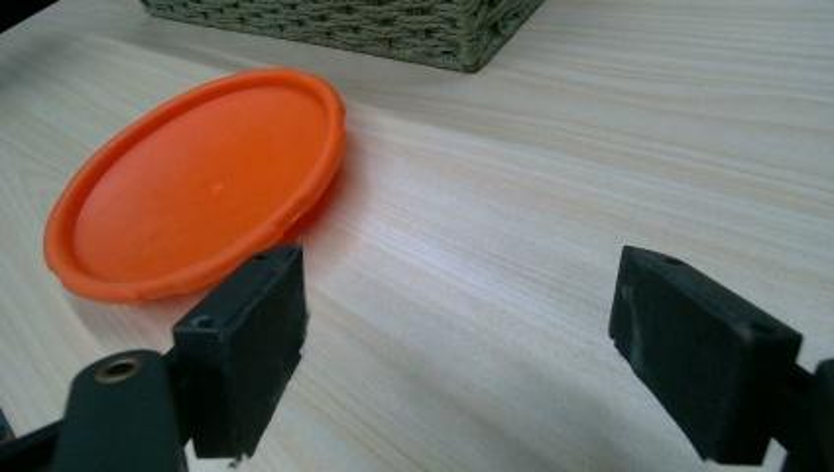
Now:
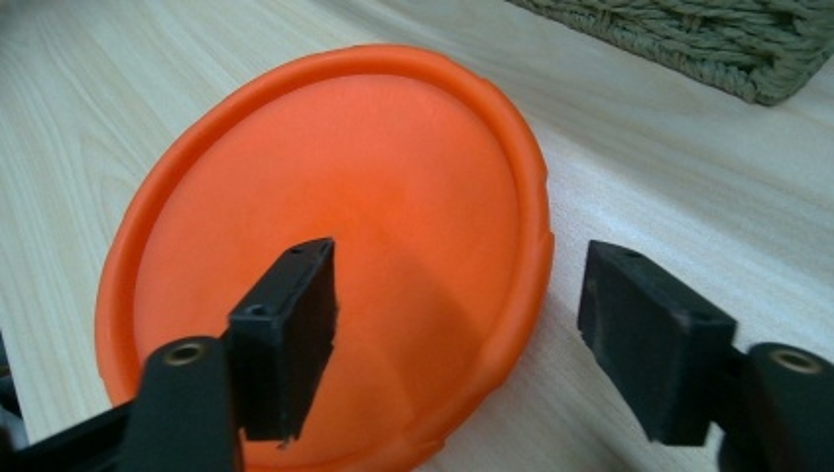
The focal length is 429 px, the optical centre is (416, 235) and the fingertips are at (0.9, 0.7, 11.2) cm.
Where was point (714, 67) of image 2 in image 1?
[442, 57]
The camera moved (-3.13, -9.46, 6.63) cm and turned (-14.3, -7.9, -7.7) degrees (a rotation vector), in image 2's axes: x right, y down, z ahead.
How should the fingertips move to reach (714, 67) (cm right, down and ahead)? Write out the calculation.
Match in image 1: (442, 57)
Lens distortion: small
Without the rotation = (442, 57) rotated by (14.3, 7.9, 7.7) degrees = (547, -82)
Shift in x = 547 - 714 = -167 px
Pixels from centre = 547 - 416 = 131 px
Depth = (focal length * move right - pixels from centre * move ahead) / shift = (429 * (-3.13) - 131 * 6.63) / (-167) = (-1342.77 - 868.53) / (-167) = -2211.3 / (-167) = 13.2 cm
Right of the camera = (x - centre x) * depth / focal length = (714 - 416) * 13.2 / 429 = 9.2 cm
Down from the camera = (y - centre y) * depth / focal length = (67 - 235) * 13.2 / 429 = -5.2 cm
Offset = (right, down, depth) - fingertips = (9.2, -5.2, 13.2) - (0.9, 0.7, 11.2) = (8.3, -5.9, 2.0) cm
Between the fingers? no
